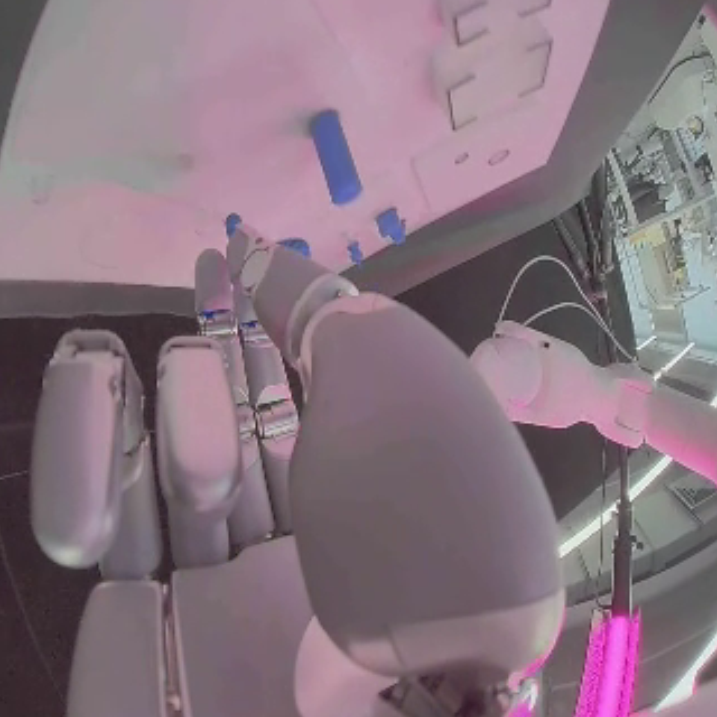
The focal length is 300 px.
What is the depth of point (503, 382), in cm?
33.7
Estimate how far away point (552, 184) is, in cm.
37.2
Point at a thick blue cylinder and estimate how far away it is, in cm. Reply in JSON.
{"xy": [343, 184], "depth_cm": 13.6}
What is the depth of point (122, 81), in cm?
8.7
